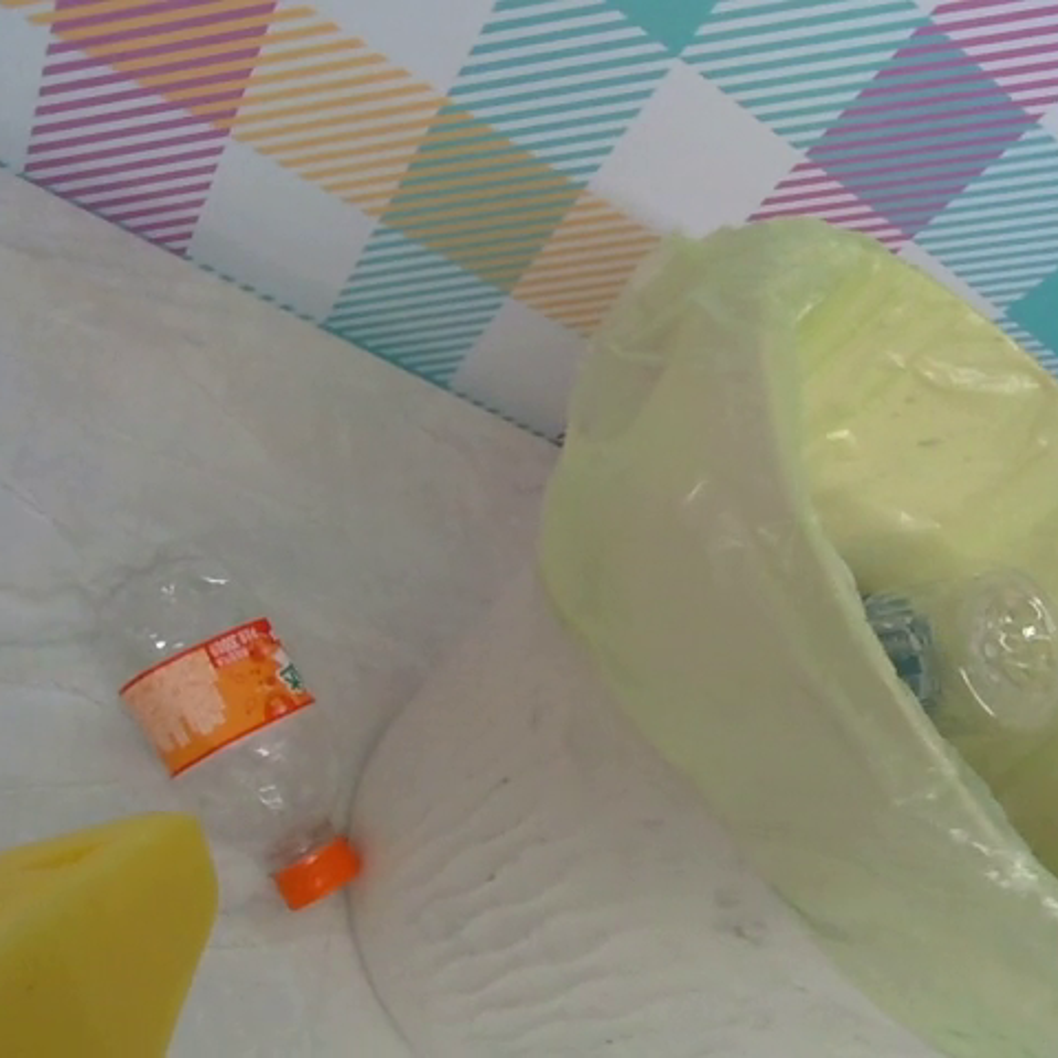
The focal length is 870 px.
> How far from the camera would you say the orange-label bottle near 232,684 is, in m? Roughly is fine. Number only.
0.34
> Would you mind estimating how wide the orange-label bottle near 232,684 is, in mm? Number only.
39
